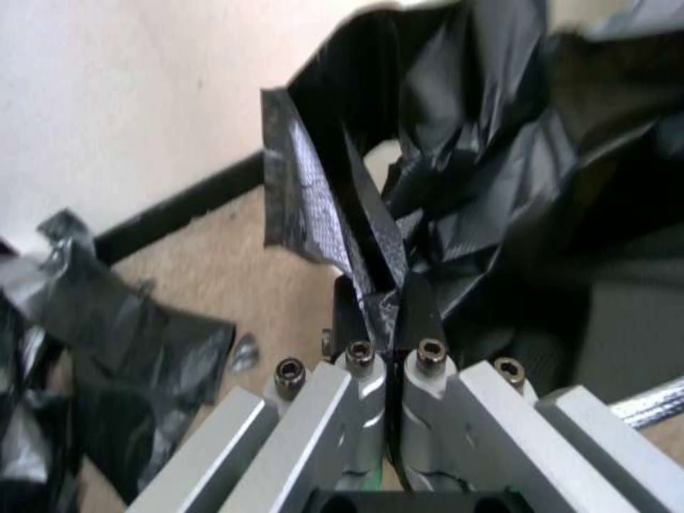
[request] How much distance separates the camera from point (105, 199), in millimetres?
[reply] Looks like 551 millimetres.
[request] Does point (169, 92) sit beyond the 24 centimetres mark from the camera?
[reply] Yes
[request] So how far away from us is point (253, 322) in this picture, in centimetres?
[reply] 49.3 centimetres, roughly.
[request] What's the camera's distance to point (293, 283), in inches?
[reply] About 20.1 inches from the camera.
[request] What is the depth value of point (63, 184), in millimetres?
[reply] 516 millimetres.
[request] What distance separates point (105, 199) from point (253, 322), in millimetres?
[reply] Best guess: 294 millimetres.
